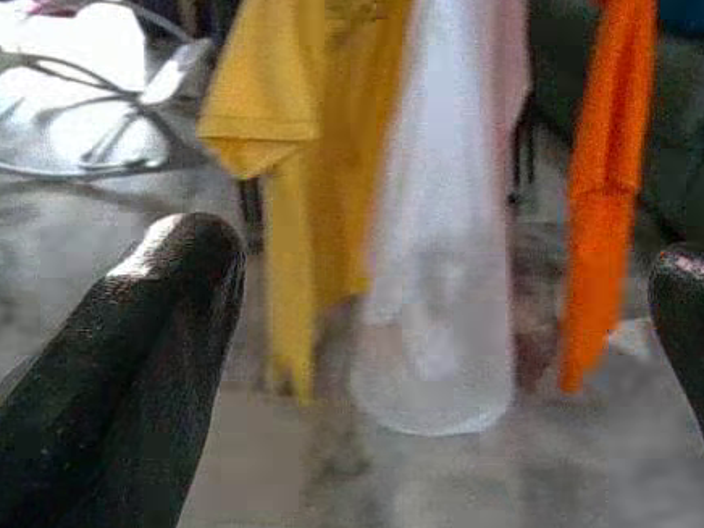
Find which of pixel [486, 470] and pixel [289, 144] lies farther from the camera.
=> Pixel [486, 470]
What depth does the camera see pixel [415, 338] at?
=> Around 29.9 inches
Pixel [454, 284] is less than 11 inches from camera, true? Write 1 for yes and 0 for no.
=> 0
